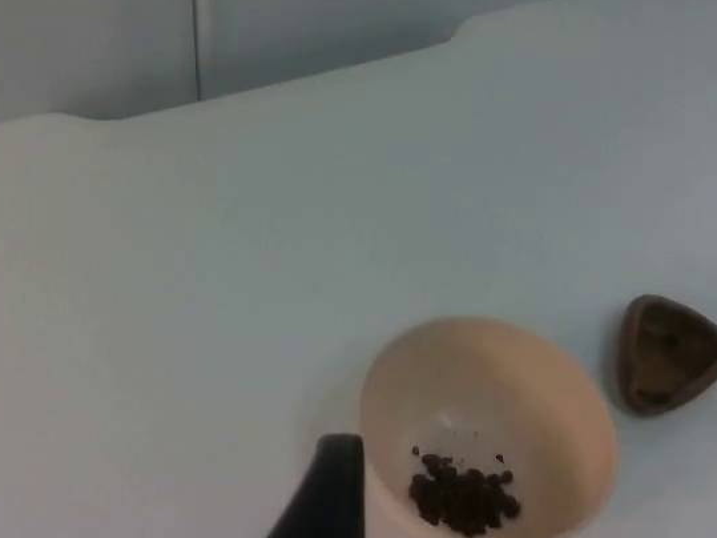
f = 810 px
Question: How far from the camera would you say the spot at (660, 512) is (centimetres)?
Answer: The estimated depth of the spot at (660, 512) from the camera is 50.8 cm.

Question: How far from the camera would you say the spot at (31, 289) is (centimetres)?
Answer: The estimated depth of the spot at (31, 289) from the camera is 56.0 cm.

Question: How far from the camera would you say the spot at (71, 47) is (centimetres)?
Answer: The estimated depth of the spot at (71, 47) from the camera is 64.1 cm.

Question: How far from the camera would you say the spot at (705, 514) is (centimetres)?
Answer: The estimated depth of the spot at (705, 514) from the camera is 51.0 cm.

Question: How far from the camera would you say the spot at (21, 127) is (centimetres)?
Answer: The estimated depth of the spot at (21, 127) from the camera is 66.6 cm.

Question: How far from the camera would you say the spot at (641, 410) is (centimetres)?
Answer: The estimated depth of the spot at (641, 410) from the camera is 54.4 cm.

